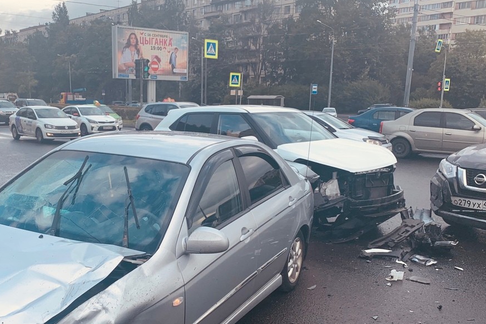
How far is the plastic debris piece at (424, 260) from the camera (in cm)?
668.0
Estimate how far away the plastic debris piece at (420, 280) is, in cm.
600.0
